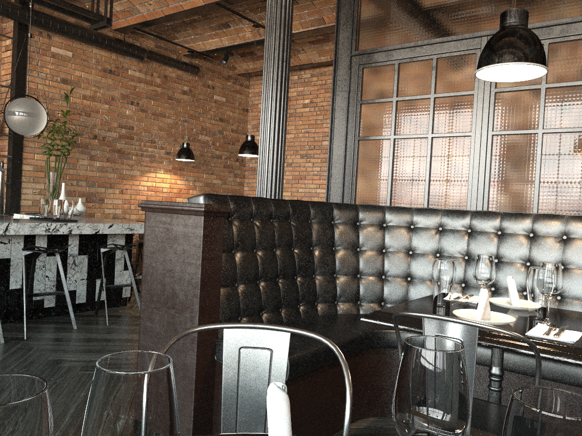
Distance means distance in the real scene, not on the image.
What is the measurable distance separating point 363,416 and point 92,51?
603 cm

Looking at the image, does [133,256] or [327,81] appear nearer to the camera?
[133,256]

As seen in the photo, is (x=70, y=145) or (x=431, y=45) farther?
(x=70, y=145)

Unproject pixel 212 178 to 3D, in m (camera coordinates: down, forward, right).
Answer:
(-0.68, 8.71, -1.35)

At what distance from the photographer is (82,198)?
6787 millimetres

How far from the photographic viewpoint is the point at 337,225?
131 inches

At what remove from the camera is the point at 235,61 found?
8723 millimetres

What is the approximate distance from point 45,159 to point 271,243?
4.30m

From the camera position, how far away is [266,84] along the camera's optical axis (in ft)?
12.0

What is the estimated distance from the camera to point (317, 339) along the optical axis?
126 cm

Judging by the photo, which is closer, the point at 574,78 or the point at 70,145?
the point at 574,78

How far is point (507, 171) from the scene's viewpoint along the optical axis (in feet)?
11.5

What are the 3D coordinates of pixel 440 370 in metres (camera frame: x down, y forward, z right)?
(0.18, 0.58, 0.17)

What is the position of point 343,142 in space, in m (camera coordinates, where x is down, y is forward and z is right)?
(-0.64, 4.29, 0.44)

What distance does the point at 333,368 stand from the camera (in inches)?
101

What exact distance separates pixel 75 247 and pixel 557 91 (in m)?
4.30

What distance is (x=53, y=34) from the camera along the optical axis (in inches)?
250

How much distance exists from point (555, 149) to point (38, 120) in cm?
420

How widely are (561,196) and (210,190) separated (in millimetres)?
6246

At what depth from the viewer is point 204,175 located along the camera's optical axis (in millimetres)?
8557

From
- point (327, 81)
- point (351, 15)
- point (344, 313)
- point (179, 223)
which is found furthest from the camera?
point (327, 81)

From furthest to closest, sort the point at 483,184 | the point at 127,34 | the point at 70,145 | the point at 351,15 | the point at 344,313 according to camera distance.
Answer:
the point at 127,34 → the point at 70,145 → the point at 351,15 → the point at 483,184 → the point at 344,313

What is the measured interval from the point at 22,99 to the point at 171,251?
2958 millimetres
